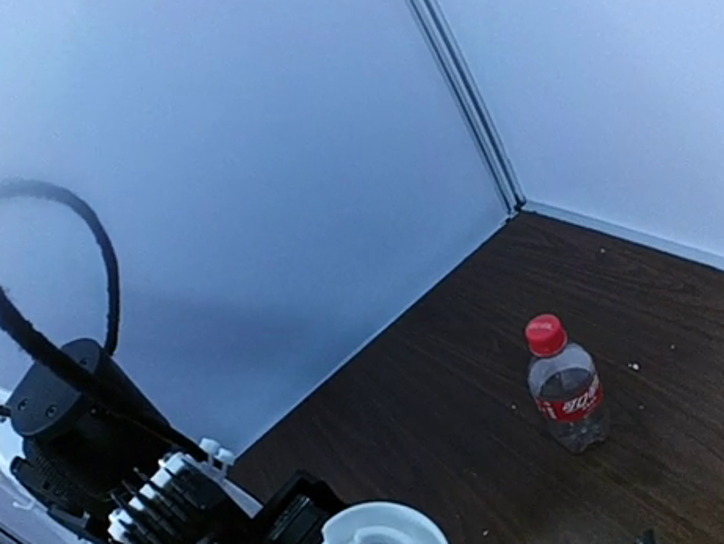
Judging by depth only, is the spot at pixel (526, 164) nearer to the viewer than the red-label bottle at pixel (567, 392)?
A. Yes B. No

B.

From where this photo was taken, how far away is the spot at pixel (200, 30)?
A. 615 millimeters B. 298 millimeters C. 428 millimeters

A.

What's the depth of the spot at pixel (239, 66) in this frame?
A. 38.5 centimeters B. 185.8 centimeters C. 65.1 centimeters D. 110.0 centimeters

C.

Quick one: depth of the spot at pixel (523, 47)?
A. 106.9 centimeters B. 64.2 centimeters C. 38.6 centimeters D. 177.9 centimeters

B.

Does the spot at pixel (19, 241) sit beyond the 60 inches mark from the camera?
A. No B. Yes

A.

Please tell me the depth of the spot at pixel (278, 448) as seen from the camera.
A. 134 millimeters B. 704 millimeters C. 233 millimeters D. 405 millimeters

B.

